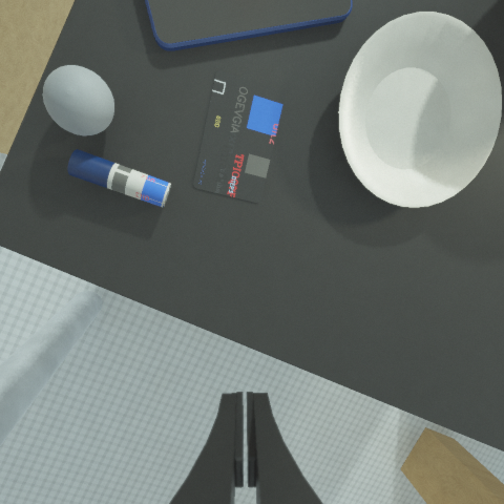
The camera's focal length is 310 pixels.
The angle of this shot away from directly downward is 16 degrees.
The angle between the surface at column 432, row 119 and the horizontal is 0 degrees.
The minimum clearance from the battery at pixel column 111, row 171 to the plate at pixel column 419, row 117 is 0.13 meters.
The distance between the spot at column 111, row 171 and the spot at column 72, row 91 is 0.05 meters.
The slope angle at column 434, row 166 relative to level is 29 degrees.
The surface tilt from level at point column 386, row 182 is 30 degrees.
